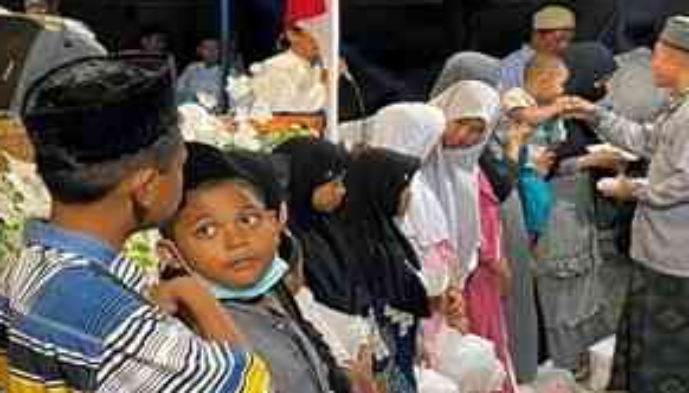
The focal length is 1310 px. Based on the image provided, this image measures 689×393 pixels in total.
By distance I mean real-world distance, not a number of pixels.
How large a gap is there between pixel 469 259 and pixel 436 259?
0.35 m

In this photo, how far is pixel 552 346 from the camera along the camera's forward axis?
19.3 ft

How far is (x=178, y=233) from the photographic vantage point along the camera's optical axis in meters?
2.40

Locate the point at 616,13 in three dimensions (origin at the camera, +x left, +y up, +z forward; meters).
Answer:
(-2.63, 1.77, 12.92)

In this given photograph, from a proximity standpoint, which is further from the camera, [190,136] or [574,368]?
[574,368]

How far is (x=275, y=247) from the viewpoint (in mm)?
2475

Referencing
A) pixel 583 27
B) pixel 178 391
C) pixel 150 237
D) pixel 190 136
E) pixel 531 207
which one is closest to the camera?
pixel 178 391

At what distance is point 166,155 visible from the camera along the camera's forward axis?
188 cm

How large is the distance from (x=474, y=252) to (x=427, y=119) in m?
0.66

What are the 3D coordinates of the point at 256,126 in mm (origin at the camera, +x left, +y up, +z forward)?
(276, 220, 4119)

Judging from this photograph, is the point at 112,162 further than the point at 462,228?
No

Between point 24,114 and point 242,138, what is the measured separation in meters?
1.84

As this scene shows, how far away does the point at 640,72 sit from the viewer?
667 centimetres

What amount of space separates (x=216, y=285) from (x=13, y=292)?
62 cm

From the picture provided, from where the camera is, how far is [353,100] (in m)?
5.83

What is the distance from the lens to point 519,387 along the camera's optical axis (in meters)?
5.26

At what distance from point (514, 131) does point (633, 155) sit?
0.63m

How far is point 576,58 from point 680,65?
178cm

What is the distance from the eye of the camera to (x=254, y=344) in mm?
2394

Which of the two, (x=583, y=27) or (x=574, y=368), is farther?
(x=583, y=27)

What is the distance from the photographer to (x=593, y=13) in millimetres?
13582

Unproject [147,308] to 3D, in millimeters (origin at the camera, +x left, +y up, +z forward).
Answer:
(268, -153, 1767)

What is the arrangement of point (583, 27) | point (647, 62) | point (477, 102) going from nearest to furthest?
point (477, 102) → point (647, 62) → point (583, 27)
